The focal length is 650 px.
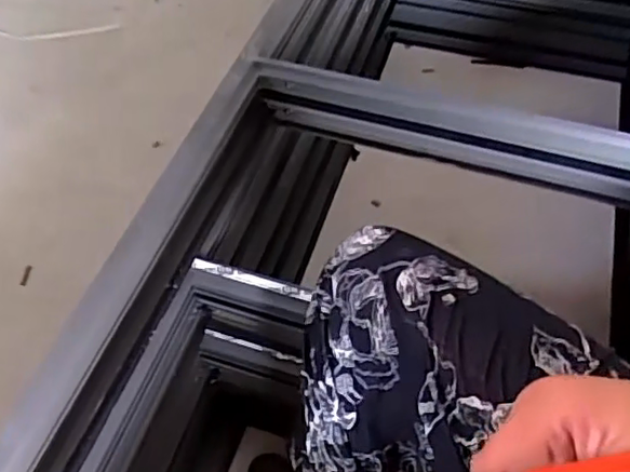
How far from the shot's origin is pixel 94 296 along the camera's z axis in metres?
0.675

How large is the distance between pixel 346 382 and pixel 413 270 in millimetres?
126

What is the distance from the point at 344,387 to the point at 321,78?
1.514ft

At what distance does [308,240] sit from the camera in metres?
1.229

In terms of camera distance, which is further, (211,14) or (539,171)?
(211,14)

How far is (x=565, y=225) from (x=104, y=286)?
0.869m

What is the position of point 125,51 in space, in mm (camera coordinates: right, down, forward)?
(-478, -459, 1603)

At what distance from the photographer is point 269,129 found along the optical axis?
3.098 feet

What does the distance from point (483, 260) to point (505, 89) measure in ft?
1.678

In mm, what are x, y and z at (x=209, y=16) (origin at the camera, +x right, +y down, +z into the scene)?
(-281, -561, 1681)

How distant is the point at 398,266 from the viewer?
55.2 centimetres

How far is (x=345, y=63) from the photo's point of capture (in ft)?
4.300

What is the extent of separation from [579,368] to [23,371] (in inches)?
35.16

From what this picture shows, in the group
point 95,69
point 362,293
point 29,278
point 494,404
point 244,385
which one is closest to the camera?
point 494,404

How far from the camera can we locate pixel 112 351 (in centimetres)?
66.3

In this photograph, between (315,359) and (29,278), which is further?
(29,278)

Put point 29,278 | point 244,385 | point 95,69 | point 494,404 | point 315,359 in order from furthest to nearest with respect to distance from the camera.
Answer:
point 95,69, point 29,278, point 244,385, point 315,359, point 494,404

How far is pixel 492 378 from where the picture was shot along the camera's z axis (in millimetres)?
490

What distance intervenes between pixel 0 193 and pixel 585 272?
114.4cm

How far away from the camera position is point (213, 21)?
1677mm

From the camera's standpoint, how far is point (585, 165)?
86.8cm

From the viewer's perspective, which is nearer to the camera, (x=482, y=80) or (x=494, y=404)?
(x=494, y=404)

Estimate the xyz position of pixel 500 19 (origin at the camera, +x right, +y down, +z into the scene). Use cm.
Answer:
(40.5, -48.1, 154.2)
